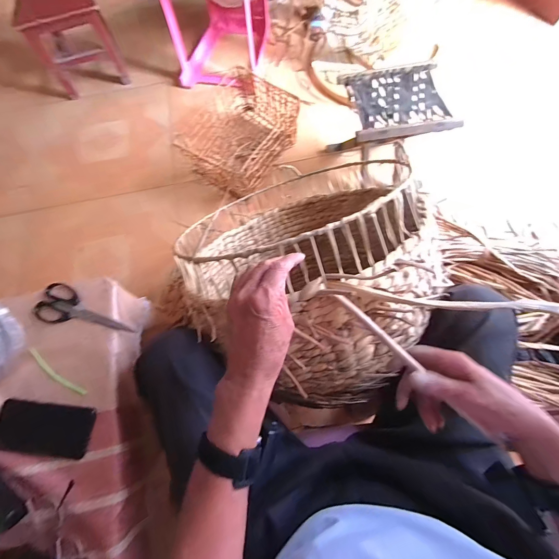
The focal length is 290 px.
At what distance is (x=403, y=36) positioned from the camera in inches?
46.47

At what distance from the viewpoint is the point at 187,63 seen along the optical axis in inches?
51.34

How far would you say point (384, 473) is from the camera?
0.406m

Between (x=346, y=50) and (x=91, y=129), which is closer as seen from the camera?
(x=91, y=129)

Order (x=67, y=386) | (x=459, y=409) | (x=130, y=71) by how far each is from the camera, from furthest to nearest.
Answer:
(x=130, y=71) > (x=67, y=386) > (x=459, y=409)

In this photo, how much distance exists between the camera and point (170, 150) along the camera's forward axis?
48.33 inches

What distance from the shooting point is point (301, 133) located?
1158 mm

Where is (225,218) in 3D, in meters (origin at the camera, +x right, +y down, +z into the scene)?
(-0.149, -0.166, 0.800)

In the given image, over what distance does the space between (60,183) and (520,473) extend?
155.2cm

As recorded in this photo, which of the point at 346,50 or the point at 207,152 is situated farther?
the point at 346,50

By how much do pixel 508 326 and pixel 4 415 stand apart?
847 millimetres

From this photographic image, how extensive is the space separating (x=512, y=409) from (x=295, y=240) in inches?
12.37

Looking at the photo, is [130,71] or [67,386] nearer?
[67,386]

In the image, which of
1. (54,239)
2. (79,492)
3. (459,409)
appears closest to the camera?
(459,409)

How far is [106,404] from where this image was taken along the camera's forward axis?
499 mm

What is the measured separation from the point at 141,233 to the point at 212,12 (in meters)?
1.105

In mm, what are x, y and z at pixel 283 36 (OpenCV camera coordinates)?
(21, -1140, 1374)

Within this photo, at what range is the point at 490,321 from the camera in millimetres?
463

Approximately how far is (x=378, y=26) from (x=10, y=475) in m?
1.609

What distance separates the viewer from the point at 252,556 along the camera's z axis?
0.351 metres

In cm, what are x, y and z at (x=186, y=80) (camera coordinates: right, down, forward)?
(-42.4, -90.4, 132.9)

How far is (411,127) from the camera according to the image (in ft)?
2.580

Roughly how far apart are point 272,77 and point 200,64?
1.114ft
